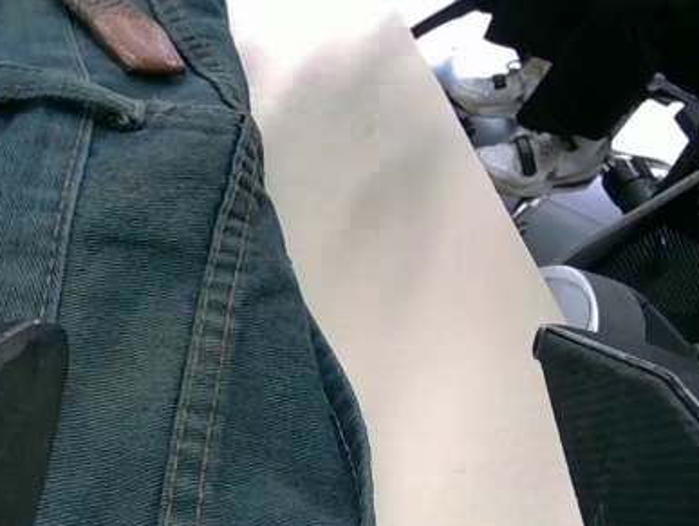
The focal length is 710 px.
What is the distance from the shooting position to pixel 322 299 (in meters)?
0.215

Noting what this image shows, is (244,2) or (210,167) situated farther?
(244,2)

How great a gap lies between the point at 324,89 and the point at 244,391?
159 mm

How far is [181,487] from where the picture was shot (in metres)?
0.152

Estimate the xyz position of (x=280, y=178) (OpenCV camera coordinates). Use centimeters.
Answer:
(-2.4, -2.9, 24.9)

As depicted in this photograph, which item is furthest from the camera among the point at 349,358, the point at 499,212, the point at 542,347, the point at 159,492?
the point at 499,212

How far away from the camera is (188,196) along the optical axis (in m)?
0.201

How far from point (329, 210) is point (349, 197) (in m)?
0.013

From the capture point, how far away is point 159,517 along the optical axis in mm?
146

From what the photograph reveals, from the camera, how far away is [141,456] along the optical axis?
15.3cm

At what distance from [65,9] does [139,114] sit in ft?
0.232

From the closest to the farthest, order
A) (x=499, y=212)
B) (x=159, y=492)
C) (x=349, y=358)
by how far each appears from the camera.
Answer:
(x=159, y=492) < (x=349, y=358) < (x=499, y=212)

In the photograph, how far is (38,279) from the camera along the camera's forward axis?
166mm

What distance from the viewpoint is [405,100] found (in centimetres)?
31.1

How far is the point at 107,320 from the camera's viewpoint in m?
0.171

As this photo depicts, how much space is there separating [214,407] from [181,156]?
7.9 centimetres

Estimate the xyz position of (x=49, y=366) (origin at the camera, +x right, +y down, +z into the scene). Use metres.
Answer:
(-0.039, 0.013, 0.088)

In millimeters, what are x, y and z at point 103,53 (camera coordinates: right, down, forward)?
(-84, -72, 241)

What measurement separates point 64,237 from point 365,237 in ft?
0.340

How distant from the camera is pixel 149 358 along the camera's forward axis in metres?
0.170

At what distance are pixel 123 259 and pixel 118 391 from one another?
1.48 inches

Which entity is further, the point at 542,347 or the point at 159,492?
the point at 159,492

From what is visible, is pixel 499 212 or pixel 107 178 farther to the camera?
pixel 499 212
